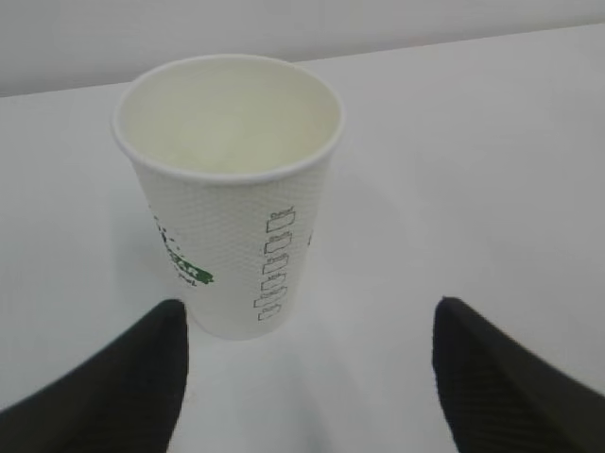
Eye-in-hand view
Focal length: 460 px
**Question:** Which is farther from the spot the photo was taken from, the point at column 257, row 298 or the cup at column 231, row 189?
[1] the point at column 257, row 298
[2] the cup at column 231, row 189
**Answer:** 1

**Question:** From the camera's point of view, how much farther is the point at column 123, row 228 than the point at column 35, row 402?
[1] 60 cm
[2] 36 cm
[3] 21 cm
[4] 12 cm
**Answer:** 3

**Question:** Given the point at column 129, row 25 and the point at column 570, row 63, return the one farther from the camera.
[1] the point at column 129, row 25
[2] the point at column 570, row 63
**Answer:** 2

